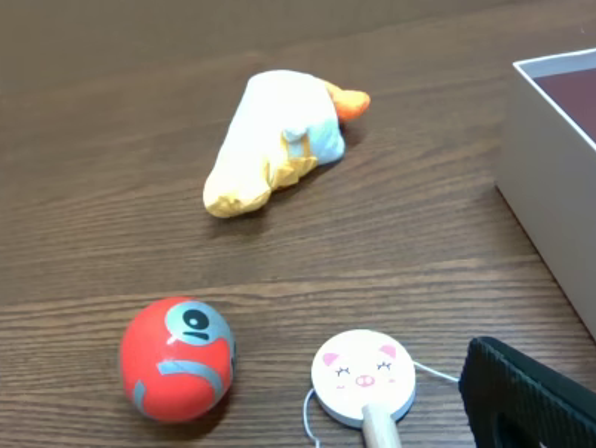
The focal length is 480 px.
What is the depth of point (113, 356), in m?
0.290
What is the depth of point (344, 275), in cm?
29.9
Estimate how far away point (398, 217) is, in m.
0.328
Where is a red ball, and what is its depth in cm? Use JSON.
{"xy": [178, 344], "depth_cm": 22.1}
